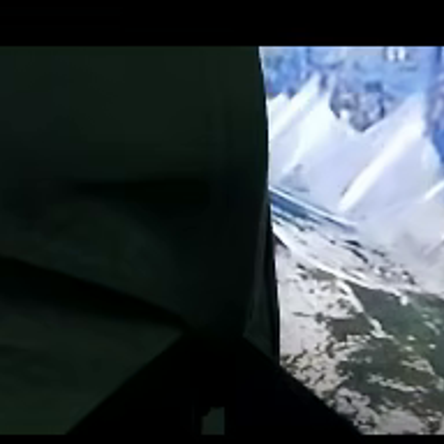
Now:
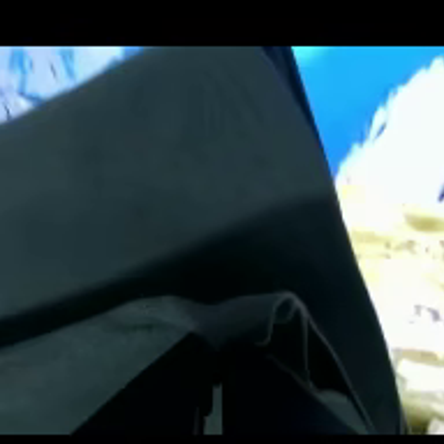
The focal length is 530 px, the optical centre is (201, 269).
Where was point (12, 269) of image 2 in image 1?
out of view
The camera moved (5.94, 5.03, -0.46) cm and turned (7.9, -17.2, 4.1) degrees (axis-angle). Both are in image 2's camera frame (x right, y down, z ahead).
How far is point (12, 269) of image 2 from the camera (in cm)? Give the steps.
Same point in image 1: out of view, so can't triangulate
Depth ≈ 24.7 cm
